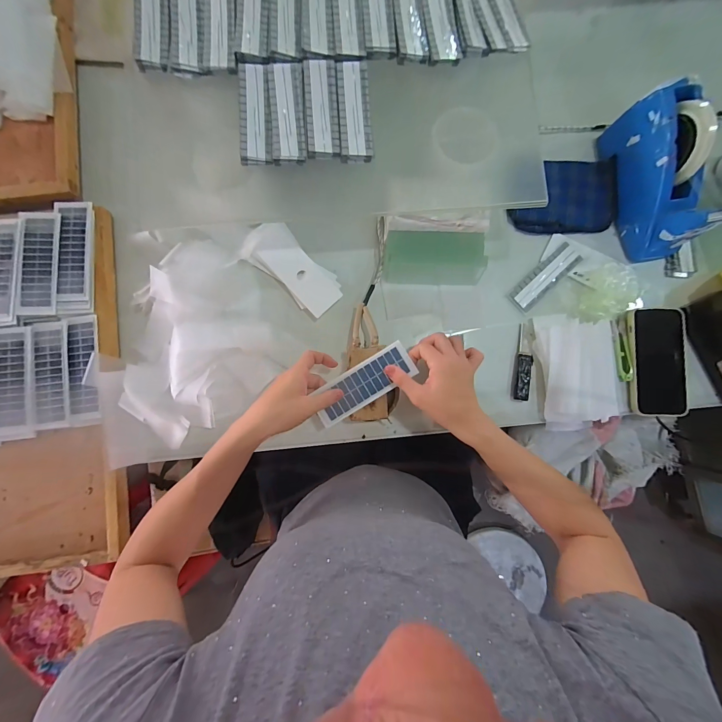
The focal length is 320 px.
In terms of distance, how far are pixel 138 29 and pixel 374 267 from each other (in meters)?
0.425

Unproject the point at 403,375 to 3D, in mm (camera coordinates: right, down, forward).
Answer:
(54, 18, 407)

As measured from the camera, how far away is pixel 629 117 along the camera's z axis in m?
0.463

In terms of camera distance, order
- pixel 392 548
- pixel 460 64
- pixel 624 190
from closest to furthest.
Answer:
pixel 392 548 < pixel 460 64 < pixel 624 190

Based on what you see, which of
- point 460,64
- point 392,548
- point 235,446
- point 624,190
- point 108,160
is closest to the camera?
point 392,548

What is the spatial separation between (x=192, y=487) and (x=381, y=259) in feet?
1.269

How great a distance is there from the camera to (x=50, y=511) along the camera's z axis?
44.6cm

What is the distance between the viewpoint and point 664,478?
1313mm

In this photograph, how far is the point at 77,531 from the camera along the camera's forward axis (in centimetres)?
44.4

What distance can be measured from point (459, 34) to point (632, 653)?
66.1 cm

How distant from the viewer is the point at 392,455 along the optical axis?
0.597m

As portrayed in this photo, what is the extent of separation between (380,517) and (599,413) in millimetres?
346

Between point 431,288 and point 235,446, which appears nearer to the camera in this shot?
point 235,446

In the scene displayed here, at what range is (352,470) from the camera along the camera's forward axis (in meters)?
0.494

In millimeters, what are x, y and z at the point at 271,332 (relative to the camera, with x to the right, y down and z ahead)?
(-131, -41, 465)

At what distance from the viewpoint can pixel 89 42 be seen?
519mm

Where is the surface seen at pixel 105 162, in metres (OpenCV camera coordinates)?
(-0.466, -0.363, 0.582)

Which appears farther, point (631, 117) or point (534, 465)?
point (631, 117)

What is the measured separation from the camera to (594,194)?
50.1 centimetres

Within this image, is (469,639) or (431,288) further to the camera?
(431,288)

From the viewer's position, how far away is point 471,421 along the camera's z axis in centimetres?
38.4

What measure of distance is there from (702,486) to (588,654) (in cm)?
150.0

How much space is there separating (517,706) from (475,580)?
9.1cm
